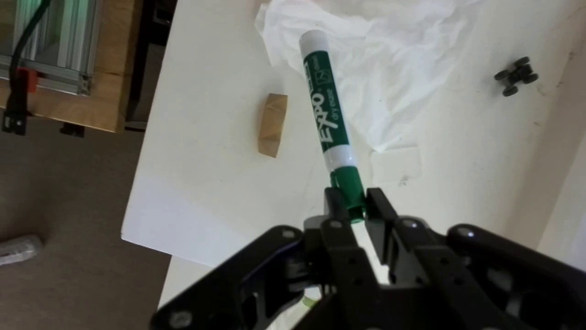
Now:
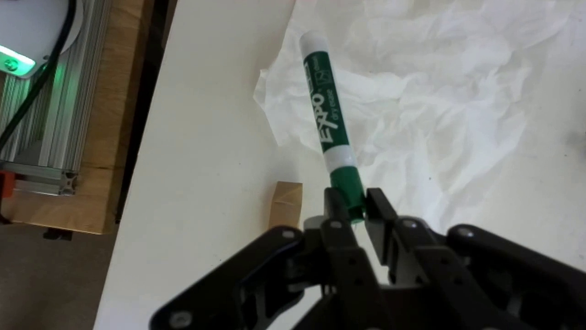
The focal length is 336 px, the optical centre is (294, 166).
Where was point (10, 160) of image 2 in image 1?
[31, 59]
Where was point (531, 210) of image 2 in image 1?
[446, 129]
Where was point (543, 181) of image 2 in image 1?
[458, 109]
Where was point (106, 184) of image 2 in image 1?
[117, 88]
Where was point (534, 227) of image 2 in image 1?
[446, 141]
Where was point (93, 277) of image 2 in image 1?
[90, 179]
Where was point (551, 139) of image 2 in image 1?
[470, 78]
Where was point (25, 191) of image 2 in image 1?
[47, 88]
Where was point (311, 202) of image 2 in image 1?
[293, 111]
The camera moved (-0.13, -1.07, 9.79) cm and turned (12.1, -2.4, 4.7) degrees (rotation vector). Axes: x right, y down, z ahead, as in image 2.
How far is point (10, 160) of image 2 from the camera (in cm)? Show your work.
Same point in image 1: (31, 59)
Lens distortion: small
Corrected for the turn = (31, 59) rotated by (-12.1, 2.4, -4.7) degrees = (57, 155)
Shift in x = 57 - 10 = 47 px
Pixels from centre = 57 - 294 = -237 px
Depth = (focal length · move right - pixels from centre · move ahead) / shift = (336 · (-0.13) - (-237) · 9.79) / 47 = (-43.68 - (-2320.23)) / 47 = 2276.55 / 47 = 48.4 cm
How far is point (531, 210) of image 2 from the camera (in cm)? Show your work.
Same point in image 1: (446, 129)
Lens distortion: small
Corrected for the turn = (446, 129) rotated by (-12.1, 2.4, -4.7) degrees = (462, 187)
Shift in x = 462 - 531 = -69 px
Pixels from centre = 462 - 294 = 168 px
Depth = (focal length · move right - pixels from centre · move ahead) / shift = (336 · (-0.13) - 168 · 9.79) / (-69) = (-43.68 - 1644.72) / (-69) = -1688.4 / (-69) = 24.5 cm
